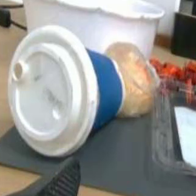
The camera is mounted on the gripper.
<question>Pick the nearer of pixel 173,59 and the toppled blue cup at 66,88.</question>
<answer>The toppled blue cup at 66,88.</answer>
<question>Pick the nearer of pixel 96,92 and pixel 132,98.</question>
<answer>Pixel 96,92.</answer>
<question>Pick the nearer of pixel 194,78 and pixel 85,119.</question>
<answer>Pixel 85,119.</answer>
